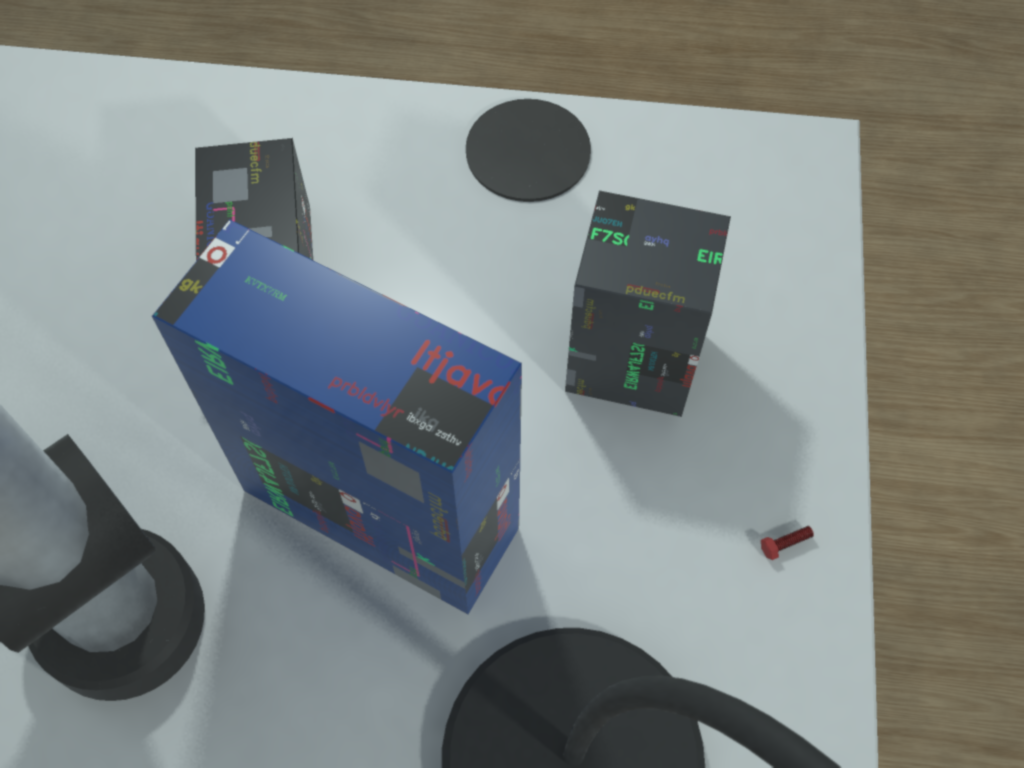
Operator: Could you work out the distance between the box at column 643, row 301 and the bolt at column 784, row 542?
Robot: 0.179 m
Operator: Where along the depth axis is the bolt at column 784, row 542, counting from the camera?
Robot: Somewhere near 0.713 m.
Operator: Tell which is farther away: the coaster at column 528, row 150 or the box at column 643, row 301.
Robot: The coaster, I'd say.
Operator: Between the spot at pixel column 489, row 40 and the spot at pixel column 255, row 444, which is further from where the shot was taken?
Robot: Looks like the spot at pixel column 489, row 40.
Operator: Camera distance of the spot at pixel column 687, row 337?
Robot: Somewhere near 0.674 m.
Operator: Camera distance of the spot at pixel column 238, row 285?
Robot: Depth: 0.554 m.
Operator: How far are the spot at pixel column 492, row 458 and the coaster at column 528, row 150 from each other?
Robot: approx 0.353 m
Operator: distance camera the spot at pixel column 971, row 335
Robot: It's 1.647 m away.
